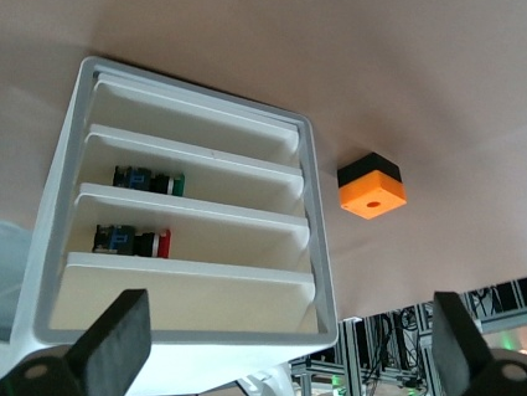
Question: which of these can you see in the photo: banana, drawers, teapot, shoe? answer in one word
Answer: drawers

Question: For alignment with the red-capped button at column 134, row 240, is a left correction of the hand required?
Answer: Yes.

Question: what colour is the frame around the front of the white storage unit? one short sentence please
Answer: the frame is grey.

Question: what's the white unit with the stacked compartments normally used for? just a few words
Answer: storing and sorting small parts

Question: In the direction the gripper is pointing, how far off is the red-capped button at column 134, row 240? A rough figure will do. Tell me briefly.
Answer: 0.35 metres in the pointing direction.

